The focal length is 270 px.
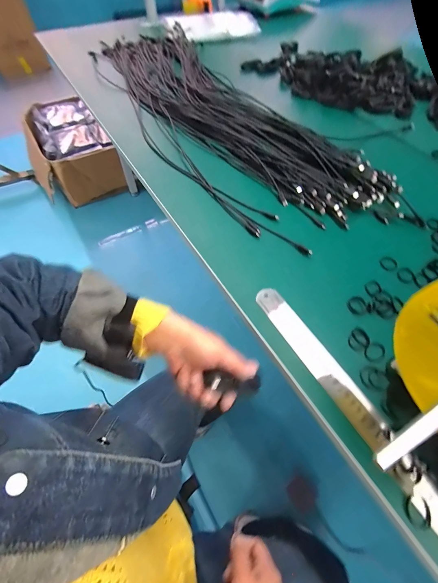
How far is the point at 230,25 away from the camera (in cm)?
114.0

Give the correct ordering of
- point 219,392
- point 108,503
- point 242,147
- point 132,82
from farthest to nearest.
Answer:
point 132,82
point 242,147
point 219,392
point 108,503

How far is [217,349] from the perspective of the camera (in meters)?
0.322

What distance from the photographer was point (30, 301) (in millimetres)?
275

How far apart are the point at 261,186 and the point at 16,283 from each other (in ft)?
1.541

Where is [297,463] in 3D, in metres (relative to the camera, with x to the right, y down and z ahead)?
(0.279, 0.613, 0.954)

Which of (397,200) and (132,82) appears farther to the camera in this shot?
(132,82)

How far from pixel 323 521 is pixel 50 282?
1.072 meters

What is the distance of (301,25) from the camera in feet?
4.270

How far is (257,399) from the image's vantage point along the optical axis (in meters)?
1.103

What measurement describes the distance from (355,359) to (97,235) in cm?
191.2

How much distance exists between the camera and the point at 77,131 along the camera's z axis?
1641 mm

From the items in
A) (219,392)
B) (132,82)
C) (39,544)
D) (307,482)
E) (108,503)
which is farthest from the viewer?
(307,482)

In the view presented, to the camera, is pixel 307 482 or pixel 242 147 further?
pixel 307 482

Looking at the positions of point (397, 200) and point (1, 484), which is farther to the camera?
point (397, 200)

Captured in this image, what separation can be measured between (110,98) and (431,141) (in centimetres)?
93.1

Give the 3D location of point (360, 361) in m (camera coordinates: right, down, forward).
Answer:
(0.192, 0.095, 0.364)

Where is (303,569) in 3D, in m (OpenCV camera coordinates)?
(0.135, 0.443, 0.426)

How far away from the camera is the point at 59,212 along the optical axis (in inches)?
68.75

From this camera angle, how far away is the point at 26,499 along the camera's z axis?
0.410 feet

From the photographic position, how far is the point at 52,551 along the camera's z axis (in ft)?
0.412

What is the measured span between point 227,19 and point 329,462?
1.795m

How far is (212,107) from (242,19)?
2.739ft
